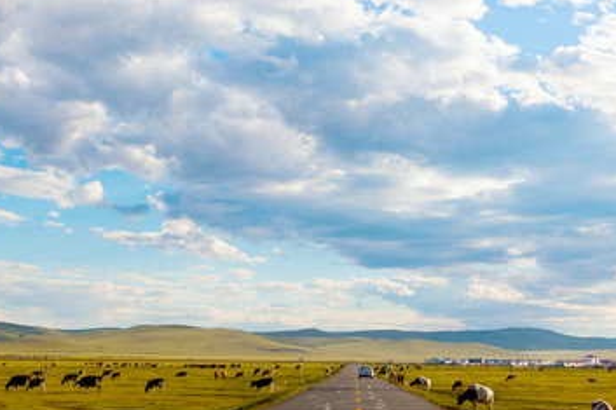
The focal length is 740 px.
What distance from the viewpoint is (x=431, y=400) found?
165 ft

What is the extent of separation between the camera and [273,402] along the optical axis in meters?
47.3

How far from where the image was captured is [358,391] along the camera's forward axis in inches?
2215

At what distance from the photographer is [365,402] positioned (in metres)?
44.1

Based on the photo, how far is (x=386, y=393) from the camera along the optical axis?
181ft

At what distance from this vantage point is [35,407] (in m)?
46.7

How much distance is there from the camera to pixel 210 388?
72855mm

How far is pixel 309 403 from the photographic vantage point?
4303 cm

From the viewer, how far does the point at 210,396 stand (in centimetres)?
5889
